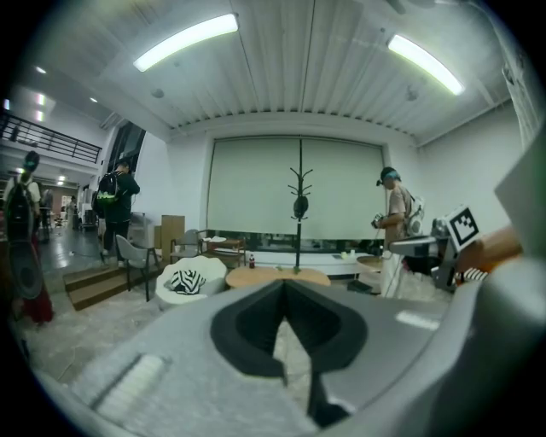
[request] At what distance from the camera does the point at (293, 183) appear?
[reply] 2.20 m
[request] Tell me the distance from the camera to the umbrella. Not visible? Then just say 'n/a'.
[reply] n/a
[request] Work out how far the coat stand is from the camera's viewpoint. Not visible? Then just say 'n/a'.
[reply] 1.67 m
